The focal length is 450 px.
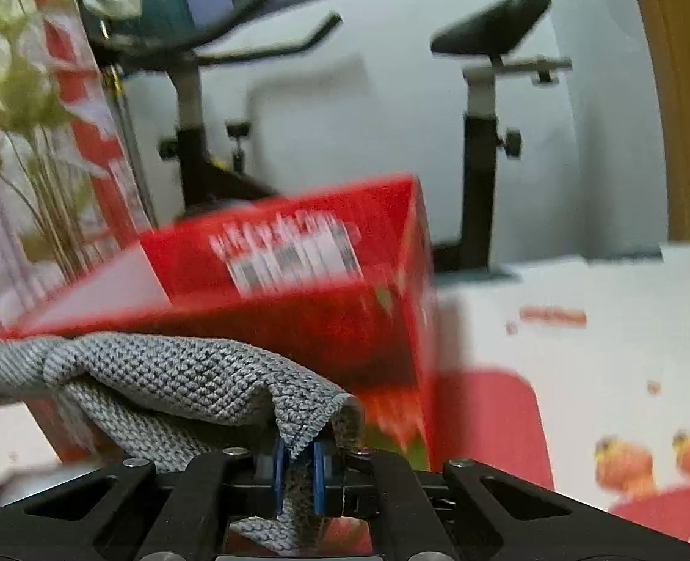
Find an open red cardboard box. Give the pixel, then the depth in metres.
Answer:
(295, 311), 0.202 metres

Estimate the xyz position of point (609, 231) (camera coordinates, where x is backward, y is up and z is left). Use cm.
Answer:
(-83.6, 11.2, -55.6)

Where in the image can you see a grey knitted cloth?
[185, 379]

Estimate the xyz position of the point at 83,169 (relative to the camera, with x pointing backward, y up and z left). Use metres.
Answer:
(-0.697, 0.208, 0.457)

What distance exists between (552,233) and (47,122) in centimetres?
113.6

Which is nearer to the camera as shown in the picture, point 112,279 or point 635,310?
point 635,310

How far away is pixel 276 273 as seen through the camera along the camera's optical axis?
0.447m

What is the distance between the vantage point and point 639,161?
0.589m

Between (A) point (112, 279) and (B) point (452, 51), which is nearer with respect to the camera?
(A) point (112, 279)

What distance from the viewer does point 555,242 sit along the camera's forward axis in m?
1.089

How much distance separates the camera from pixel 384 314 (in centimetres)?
19.5

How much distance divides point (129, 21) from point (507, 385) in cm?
147.6

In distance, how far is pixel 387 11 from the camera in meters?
0.962

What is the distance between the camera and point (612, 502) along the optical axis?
18.3 cm

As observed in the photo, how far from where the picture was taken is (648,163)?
21.67 inches

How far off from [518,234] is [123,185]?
92.3cm

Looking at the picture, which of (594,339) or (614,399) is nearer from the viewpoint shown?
(614,399)

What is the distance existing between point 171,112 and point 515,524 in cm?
132.4

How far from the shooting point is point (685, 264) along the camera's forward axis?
383 millimetres
